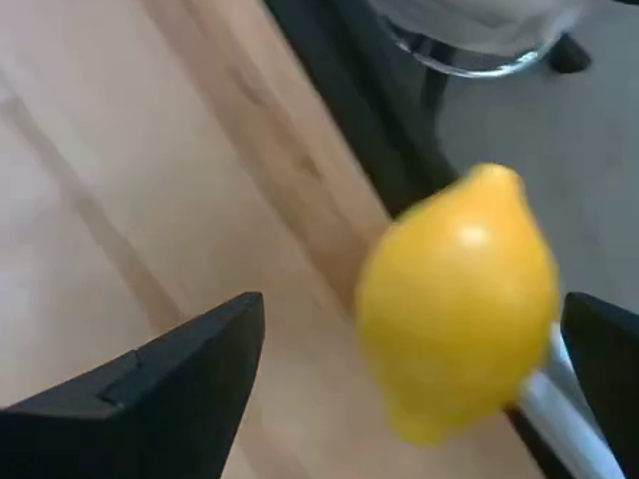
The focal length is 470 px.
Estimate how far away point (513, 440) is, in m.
0.14
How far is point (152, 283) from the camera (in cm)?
10.7
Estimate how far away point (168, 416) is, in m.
0.07
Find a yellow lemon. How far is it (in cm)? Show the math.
Position in the image: (456, 303)
Edges: (414, 205), (501, 409)
Apparent span = √((501 − 414)² + (409 − 205)²) = 222 px
Physical span ≈ 4.7 cm
Distance from the camera = focal length × physical span ÷ apparent span = 470 × 4.7 ÷ 222 = 10.0 cm
